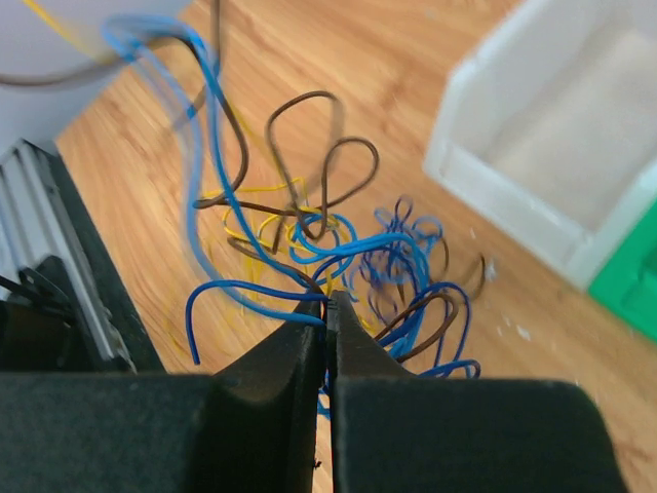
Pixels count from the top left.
1. Tell me the distance from the viewpoint to the spot at (363,184). (in mm) Just the number.
335
2. Given the spot at (359,302) and the spot at (50,215), return the one farther from the camera.
spot at (50,215)
3. What depth does the camera see the spot at (562,90) at? (in mm) Just the number.
292
4. Guess how far the spot at (515,299) is from the lens. (in mm) Just the number.
261
5. How far is the spot at (75,72) from where the picture was taken? (in mm) Just the number.
548
6. How much distance separates the camera from the spot at (76,74)? (in mm) Just the number.
549
